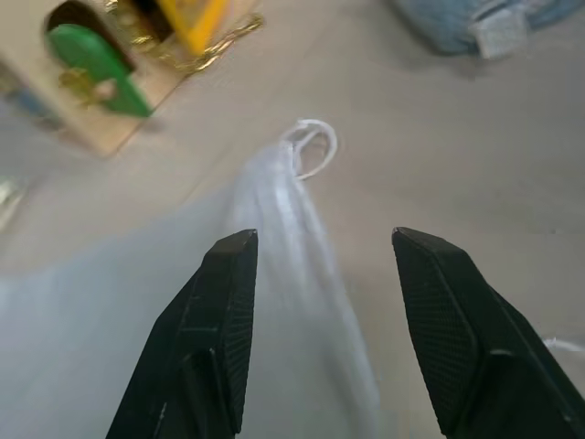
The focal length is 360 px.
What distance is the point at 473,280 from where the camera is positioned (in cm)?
7.0

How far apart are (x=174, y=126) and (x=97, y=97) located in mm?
59

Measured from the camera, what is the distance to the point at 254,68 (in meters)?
0.314

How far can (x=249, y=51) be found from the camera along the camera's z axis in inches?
13.09

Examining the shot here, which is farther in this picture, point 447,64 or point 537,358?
point 447,64

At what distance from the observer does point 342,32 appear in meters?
0.301

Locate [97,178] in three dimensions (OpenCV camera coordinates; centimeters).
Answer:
(-16.1, -3.5, 29.4)

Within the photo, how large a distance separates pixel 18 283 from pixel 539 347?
30.6 cm

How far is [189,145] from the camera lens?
280 mm

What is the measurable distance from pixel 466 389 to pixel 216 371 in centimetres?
4.4

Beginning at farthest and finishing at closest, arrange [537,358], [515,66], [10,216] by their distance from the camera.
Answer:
[10,216] > [515,66] > [537,358]

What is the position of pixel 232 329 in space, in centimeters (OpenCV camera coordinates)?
(-1.1, 2.0, 6.7)

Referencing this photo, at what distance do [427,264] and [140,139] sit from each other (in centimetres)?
28.8

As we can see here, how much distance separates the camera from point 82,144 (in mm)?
328

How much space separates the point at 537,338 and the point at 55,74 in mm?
304

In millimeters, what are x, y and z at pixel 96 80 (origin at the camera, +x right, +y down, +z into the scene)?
(-141, -100, 255)

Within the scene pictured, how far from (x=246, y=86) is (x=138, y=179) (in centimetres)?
11.7

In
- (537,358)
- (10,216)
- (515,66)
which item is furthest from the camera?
(10,216)

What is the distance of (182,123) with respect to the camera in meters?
0.300

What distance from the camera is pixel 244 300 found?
0.255 ft

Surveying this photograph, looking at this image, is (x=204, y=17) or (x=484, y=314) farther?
(x=204, y=17)

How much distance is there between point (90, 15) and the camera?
0.829 ft

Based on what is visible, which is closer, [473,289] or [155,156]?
[473,289]
